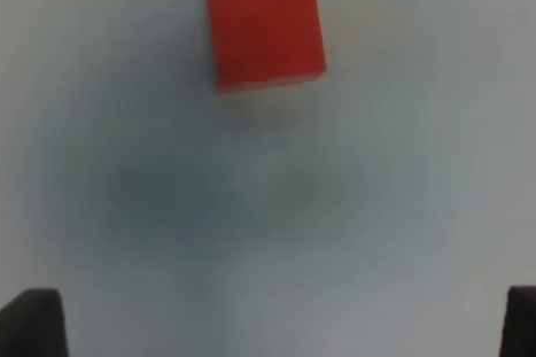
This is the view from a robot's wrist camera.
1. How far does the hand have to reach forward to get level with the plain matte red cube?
6.2 inches
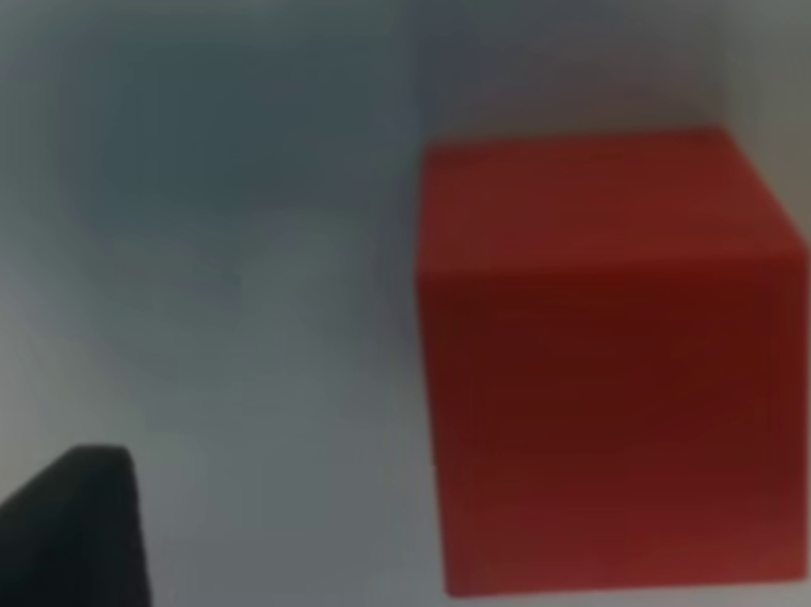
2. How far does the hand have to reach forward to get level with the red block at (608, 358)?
0.2 inches
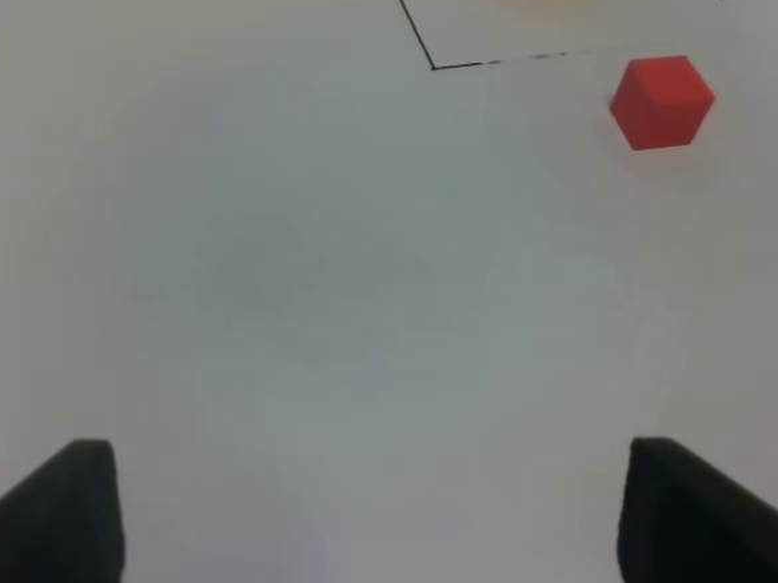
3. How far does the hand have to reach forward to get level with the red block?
14.8 inches
